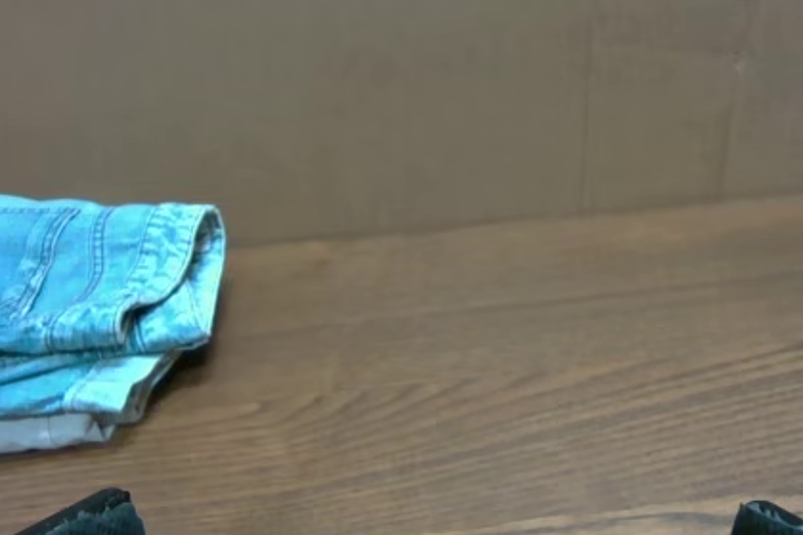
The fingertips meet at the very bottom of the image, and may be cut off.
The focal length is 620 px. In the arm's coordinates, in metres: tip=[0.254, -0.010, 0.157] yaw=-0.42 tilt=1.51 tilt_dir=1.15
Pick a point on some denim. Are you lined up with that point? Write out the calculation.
Denim: at (18, 306)
Spot straight below the gripper: below the image
Gap right in the image ≈ -0.275 m
Gap up in the image ≈ 0.275 m
Image right, in the arm's axes = (cos(yaw), sin(yaw)) = (cos(-0.42), sin(-0.42)) = (0.913, -0.408)
Image up, in the arm's axes = (-sin(yaw), cos(yaw)) = (0.408, 0.913)
Move = gap right · image right + gap up · image up = -0.275 · (0.913, -0.408) + 0.275 · (0.408, 0.913) = (-0.139, 0.363) m
New position = tip + move = (0.254, -0.010) + (-0.139, 0.363) = (0.115, 0.353) m
Distance to move = √((-0.139)² + 0.363²) = 0.389 m
Lined up (within 0.02 m)? 0.389 ≥ 0.02, so no
